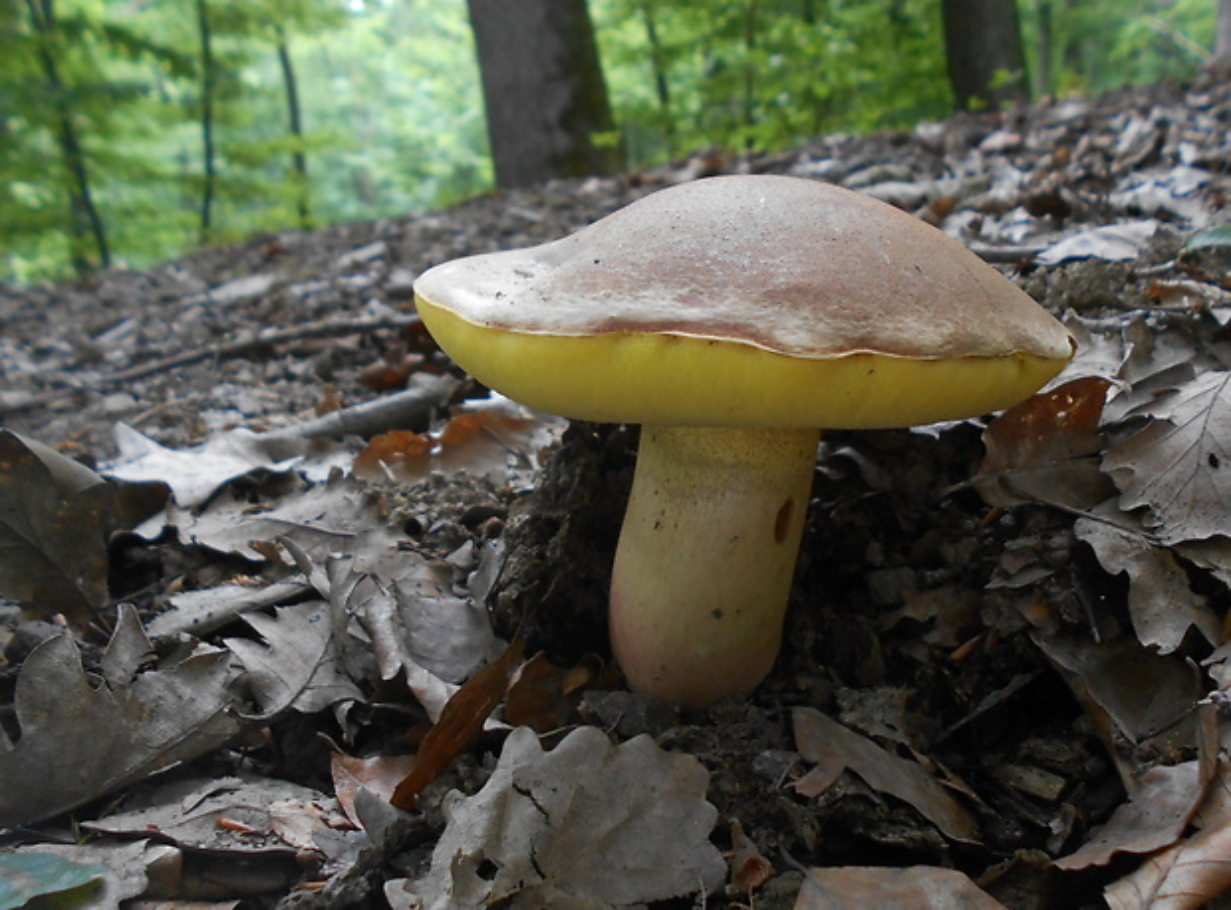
The mushroom stem further away than the surface at (858, 489)? True or false?

False

Let me know the depth of the decaying leaf at (237, 817).

17.6 centimeters

How far are the surface at (20, 551) and the surface at (975, 354) from each other?

19.1 centimeters

Distance from camera: which is greater, the surface at (862, 301) or the surface at (20, 551)?

The surface at (20, 551)

Could you work out the distance between the decaying leaf at (237, 817) and the mushroom stem at (709, 559)?

9.3 centimeters

Depth reading at the surface at (975, 354)?

15.6 centimeters

